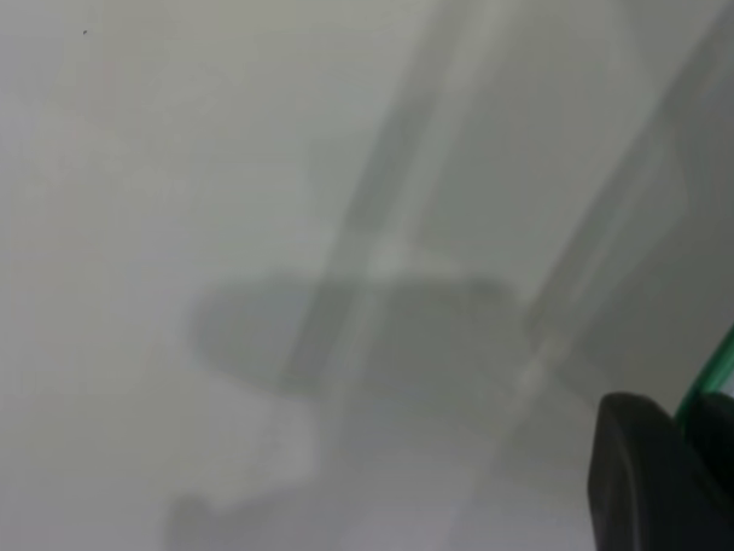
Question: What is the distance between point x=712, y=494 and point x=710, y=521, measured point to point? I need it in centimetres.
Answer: My estimate is 0.8 cm.

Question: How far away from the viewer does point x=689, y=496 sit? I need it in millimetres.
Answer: Estimated at 94 mm.

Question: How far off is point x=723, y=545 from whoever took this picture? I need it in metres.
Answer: Estimated at 0.083 m.

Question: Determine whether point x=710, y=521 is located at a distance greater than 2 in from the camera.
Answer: yep

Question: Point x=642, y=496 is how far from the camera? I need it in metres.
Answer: It's about 0.094 m away.

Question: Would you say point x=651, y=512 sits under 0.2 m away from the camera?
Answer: yep

